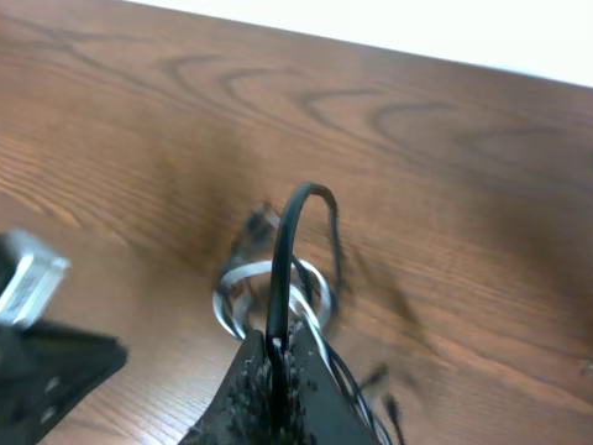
the spot at x=416, y=257 depth value: 433 millimetres
which nearer the spot at x=95, y=377 or the spot at x=349, y=177: The spot at x=95, y=377
which nearer the spot at x=570, y=331 or the spot at x=300, y=61: The spot at x=570, y=331
3D dist the spot at x=58, y=220 to the spot at x=570, y=331: 576 millimetres
the spot at x=58, y=220 camera depth: 484 millimetres
